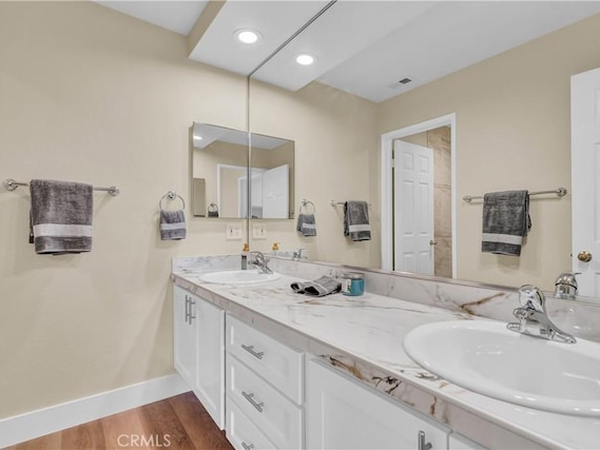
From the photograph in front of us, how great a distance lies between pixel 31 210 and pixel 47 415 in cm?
111

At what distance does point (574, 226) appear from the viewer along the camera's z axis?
2.79 ft

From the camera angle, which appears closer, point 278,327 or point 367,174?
point 278,327

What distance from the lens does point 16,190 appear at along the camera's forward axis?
64.5 inches

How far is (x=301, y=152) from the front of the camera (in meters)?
1.91

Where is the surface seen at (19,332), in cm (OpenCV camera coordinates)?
(-145, 56, 165)

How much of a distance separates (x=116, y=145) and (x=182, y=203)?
1.66 ft

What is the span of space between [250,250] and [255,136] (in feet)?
2.72

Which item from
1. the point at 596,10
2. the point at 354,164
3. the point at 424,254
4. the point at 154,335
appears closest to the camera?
the point at 596,10

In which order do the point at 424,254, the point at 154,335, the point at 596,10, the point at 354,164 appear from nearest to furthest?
1. the point at 596,10
2. the point at 424,254
3. the point at 354,164
4. the point at 154,335

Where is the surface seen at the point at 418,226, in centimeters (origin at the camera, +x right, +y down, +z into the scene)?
(46, 0, 122)

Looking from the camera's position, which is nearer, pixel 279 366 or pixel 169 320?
pixel 279 366

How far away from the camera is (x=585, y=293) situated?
860 millimetres

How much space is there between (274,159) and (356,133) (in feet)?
2.67

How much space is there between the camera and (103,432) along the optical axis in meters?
1.73

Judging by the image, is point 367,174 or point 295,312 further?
point 367,174

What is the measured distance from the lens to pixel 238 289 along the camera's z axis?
1552 millimetres

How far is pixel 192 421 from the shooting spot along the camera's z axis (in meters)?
1.84

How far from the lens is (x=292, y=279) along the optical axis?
1.86 m

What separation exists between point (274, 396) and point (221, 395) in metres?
0.49

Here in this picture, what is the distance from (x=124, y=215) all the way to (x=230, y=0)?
4.37 feet

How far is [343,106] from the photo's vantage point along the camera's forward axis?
5.13 ft

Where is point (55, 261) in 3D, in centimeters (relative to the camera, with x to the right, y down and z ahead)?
(-134, 20, 174)
